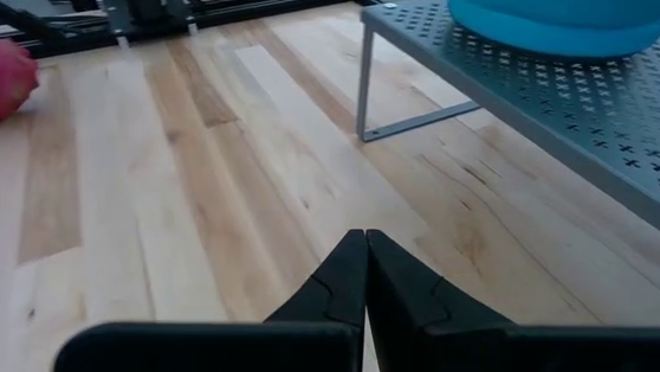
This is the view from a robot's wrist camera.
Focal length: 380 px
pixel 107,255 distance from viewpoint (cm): 30
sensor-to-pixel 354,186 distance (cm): 36
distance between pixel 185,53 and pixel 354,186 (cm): 38
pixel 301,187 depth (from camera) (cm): 36
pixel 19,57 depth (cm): 42
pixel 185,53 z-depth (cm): 58
